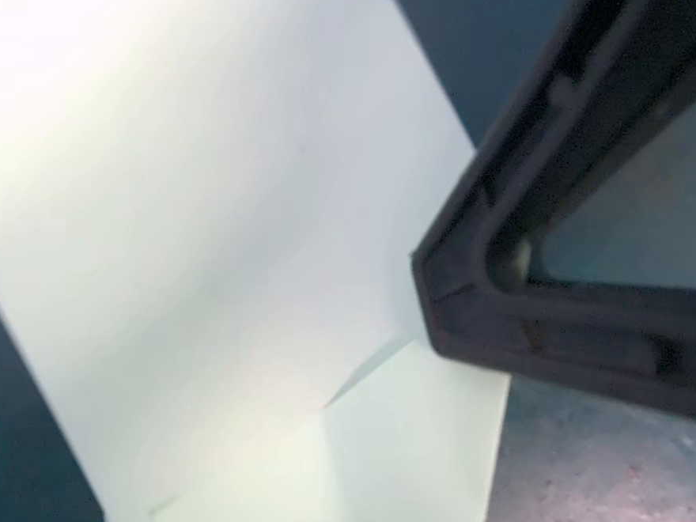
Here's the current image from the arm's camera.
The camera sees the surface at (351, 44) at a depth of 14 centimeters.
The camera sees the surface at (188, 319) at a depth of 12 centimeters.
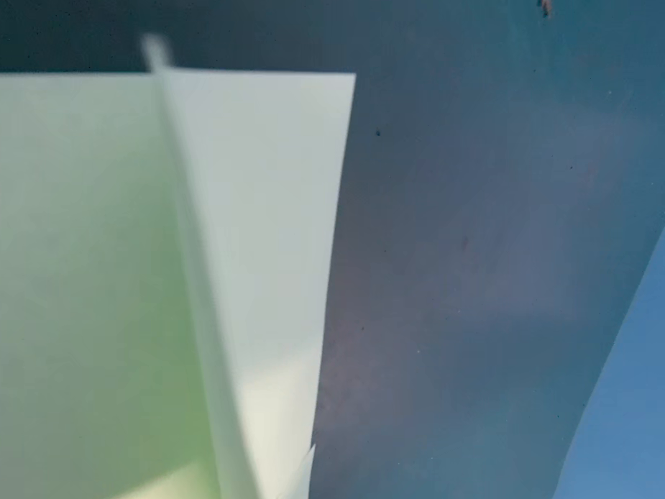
The camera sees the surface at (362, 367) at a depth of 16 centimeters.
The camera sees the surface at (422, 314) at a depth of 19 centimeters.
